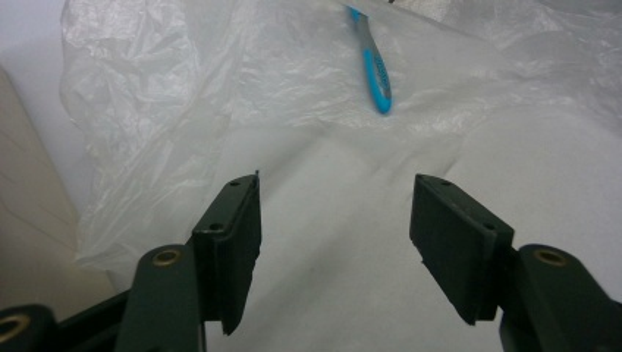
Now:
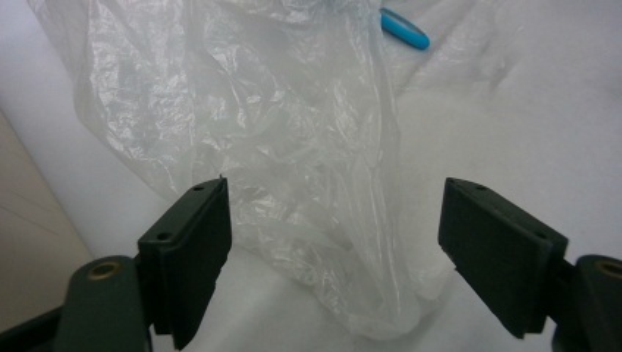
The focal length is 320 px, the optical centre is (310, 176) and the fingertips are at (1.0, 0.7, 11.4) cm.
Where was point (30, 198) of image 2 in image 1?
[51, 209]
